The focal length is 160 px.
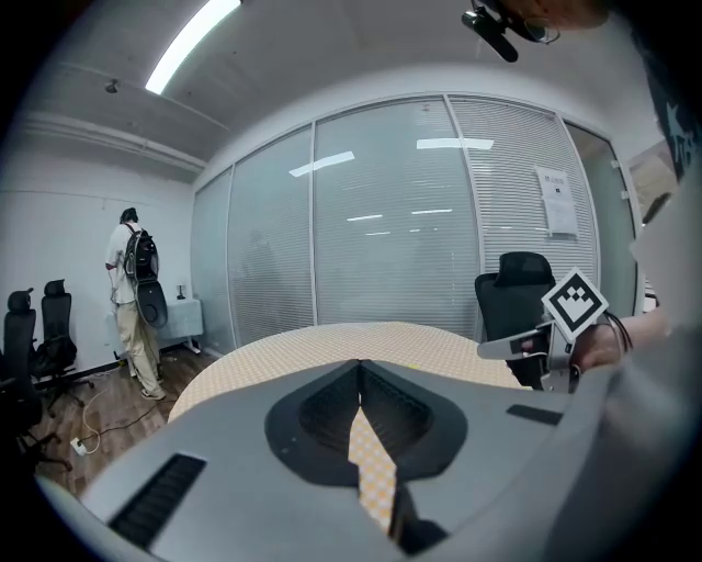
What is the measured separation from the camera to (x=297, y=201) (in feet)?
3.804

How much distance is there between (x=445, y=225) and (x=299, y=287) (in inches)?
41.36

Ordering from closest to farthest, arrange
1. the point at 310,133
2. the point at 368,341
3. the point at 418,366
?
the point at 418,366 → the point at 368,341 → the point at 310,133

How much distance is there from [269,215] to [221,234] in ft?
2.560

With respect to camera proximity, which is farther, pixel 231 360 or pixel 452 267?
pixel 452 267

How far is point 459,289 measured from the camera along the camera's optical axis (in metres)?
0.867

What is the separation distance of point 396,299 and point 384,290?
9.1 centimetres

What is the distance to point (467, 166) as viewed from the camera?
78.6 cm

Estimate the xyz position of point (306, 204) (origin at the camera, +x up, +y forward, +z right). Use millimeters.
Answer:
(553, 1135, -342)

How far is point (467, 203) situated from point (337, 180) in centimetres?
86.0

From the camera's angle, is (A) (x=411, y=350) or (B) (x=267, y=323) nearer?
(A) (x=411, y=350)

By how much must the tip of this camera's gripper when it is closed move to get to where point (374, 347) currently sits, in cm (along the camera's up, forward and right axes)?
(-20.6, 49.7, 7.4)

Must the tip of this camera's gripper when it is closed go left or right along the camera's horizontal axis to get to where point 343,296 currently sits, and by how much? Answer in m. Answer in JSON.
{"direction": "left", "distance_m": 0.069}

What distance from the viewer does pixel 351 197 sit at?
1.035 meters

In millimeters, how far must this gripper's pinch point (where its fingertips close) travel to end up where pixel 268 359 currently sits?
568

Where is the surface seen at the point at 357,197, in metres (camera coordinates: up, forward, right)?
(0.545, 1.024, 0.026)

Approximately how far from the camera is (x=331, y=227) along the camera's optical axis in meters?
1.089

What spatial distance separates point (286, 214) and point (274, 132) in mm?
965

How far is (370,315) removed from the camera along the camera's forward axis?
104.0cm

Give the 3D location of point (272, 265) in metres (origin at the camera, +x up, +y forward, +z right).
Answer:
(0.120, 1.263, -0.651)

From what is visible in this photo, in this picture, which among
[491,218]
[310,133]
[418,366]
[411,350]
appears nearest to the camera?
[418,366]

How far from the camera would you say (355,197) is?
1026 millimetres

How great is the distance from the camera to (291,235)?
1.190 m

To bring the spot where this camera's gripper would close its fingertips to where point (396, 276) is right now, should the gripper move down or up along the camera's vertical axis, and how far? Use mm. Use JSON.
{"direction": "up", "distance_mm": 76}

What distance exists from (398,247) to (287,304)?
910 mm

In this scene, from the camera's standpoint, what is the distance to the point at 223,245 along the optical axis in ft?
4.889

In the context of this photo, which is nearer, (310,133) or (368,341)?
(368,341)
